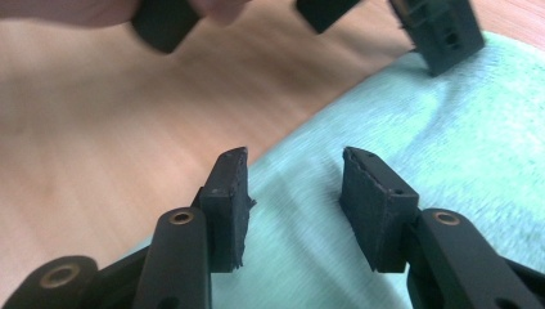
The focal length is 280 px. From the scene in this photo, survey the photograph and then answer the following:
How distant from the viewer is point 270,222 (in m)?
0.109

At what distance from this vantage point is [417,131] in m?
0.108

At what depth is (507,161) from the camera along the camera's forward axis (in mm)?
117

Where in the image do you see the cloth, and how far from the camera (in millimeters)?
(417,143), 104 millimeters

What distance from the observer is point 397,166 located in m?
0.099

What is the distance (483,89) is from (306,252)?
0.110 metres

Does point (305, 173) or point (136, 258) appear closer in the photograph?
point (136, 258)

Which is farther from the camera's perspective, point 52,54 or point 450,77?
point 52,54

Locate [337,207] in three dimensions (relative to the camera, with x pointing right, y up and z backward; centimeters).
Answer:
(2.4, -1.9, -10.1)

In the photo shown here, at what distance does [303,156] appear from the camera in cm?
12.2

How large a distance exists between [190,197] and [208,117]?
0.134ft

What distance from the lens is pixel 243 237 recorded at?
0.309ft

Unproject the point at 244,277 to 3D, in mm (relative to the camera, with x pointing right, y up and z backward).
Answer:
(-10, -44, -99)

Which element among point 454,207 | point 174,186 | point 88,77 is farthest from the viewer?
point 88,77

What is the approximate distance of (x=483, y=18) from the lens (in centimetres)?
17.3

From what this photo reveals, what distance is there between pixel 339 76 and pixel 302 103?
2.8 cm

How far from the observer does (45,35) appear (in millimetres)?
165

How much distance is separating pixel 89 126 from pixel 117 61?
44mm
